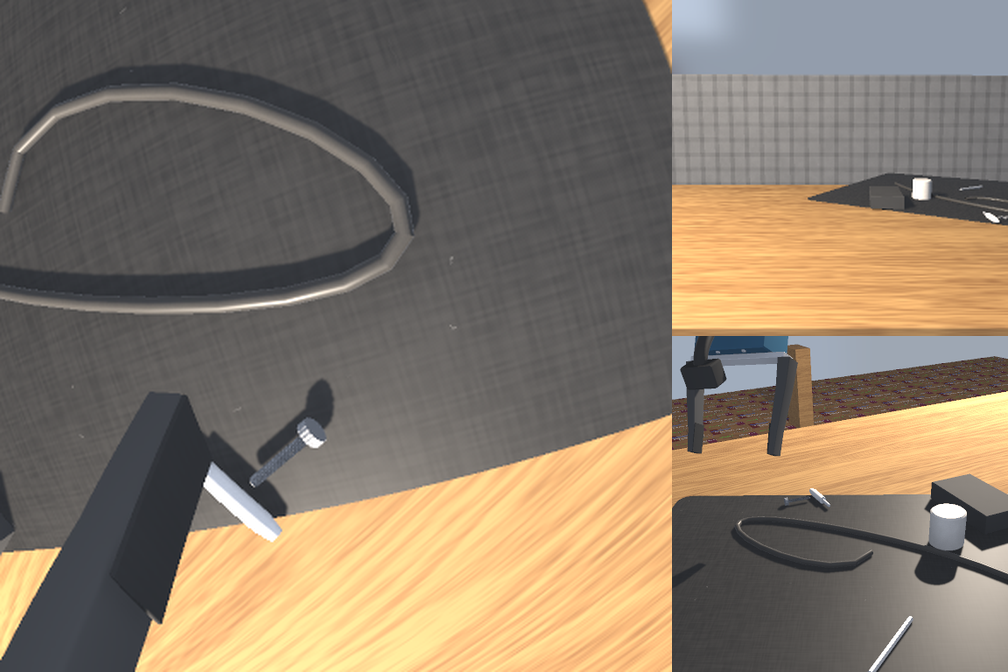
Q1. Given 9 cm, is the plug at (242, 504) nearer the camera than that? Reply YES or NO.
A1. NO

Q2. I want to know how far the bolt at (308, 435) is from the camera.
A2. About 16.3 cm

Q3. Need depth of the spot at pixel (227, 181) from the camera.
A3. About 16.4 cm

